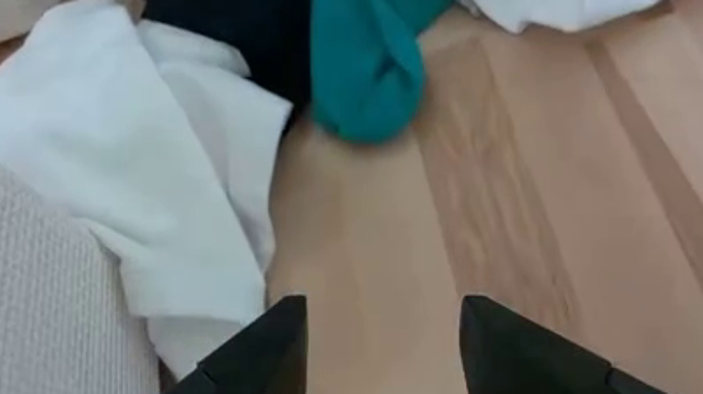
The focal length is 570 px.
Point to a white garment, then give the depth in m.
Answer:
(158, 154), 0.259 m

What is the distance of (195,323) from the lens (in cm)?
23.8

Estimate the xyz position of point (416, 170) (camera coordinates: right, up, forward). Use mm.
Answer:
(31, 12, 279)

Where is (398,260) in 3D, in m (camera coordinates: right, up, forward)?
(0.021, -0.029, 0.261)

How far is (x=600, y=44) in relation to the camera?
0.923 ft

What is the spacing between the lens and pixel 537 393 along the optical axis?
2.88 inches

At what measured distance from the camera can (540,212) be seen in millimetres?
252

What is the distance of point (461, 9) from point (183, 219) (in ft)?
0.61

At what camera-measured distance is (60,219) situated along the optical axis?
0.762ft

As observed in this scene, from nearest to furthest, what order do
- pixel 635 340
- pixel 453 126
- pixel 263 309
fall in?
pixel 635 340, pixel 263 309, pixel 453 126

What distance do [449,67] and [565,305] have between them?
0.446ft

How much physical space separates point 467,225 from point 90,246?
6.63 inches

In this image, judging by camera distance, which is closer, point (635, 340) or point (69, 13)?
point (635, 340)

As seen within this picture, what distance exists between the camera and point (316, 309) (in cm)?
26.1

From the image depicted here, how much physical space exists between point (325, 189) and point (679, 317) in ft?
0.54

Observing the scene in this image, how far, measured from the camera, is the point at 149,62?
0.27m

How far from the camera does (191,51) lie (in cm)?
30.4

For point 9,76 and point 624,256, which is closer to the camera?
point 624,256
